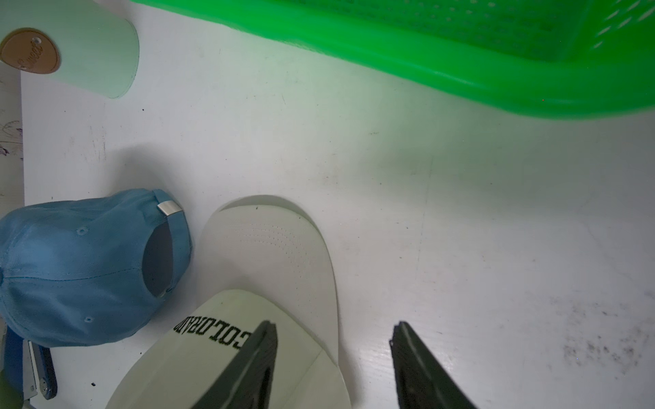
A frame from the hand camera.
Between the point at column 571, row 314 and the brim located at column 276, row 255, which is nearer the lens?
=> point at column 571, row 314
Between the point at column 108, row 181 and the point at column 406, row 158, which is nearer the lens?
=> point at column 406, row 158
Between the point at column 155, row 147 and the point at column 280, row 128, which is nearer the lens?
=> point at column 280, row 128
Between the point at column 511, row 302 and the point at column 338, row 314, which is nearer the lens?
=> point at column 511, row 302
